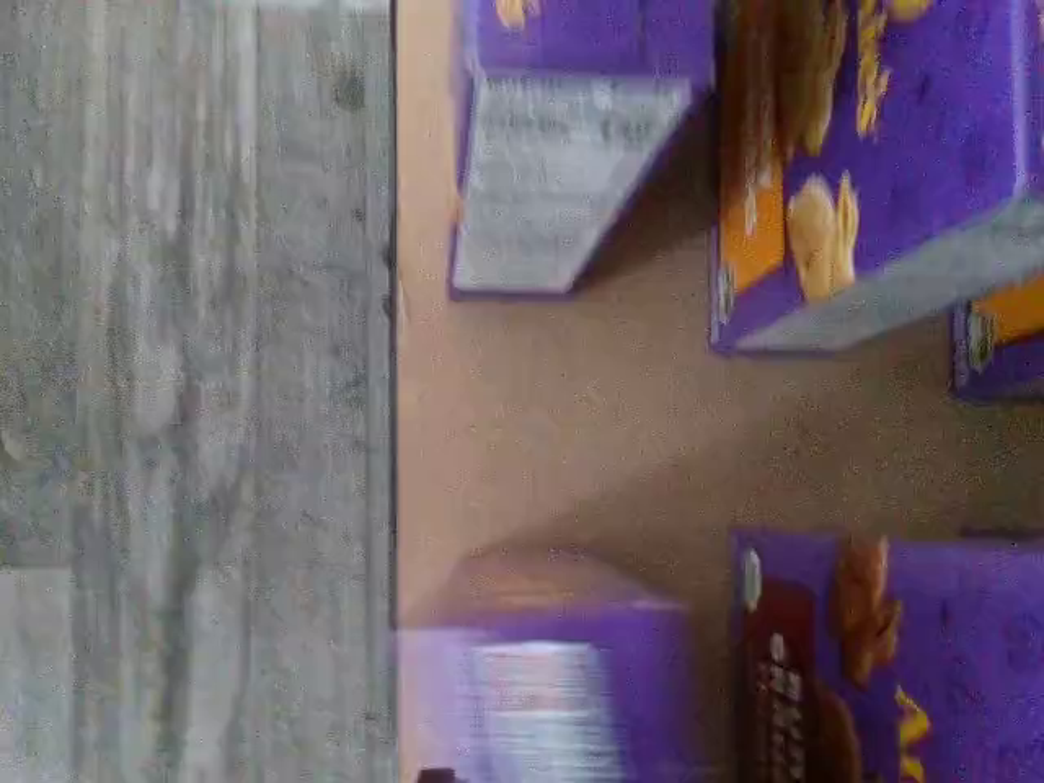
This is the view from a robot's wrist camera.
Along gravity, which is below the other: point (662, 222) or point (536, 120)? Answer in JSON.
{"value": "point (662, 222)"}
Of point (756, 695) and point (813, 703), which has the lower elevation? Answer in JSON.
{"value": "point (756, 695)"}
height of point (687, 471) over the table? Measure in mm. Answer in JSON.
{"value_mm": 0}
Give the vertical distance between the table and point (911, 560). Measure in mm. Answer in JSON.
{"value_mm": 146}
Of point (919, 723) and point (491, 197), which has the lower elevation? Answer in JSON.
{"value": "point (491, 197)"}
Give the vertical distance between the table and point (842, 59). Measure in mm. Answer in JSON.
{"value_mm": 129}
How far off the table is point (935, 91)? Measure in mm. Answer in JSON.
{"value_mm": 173}
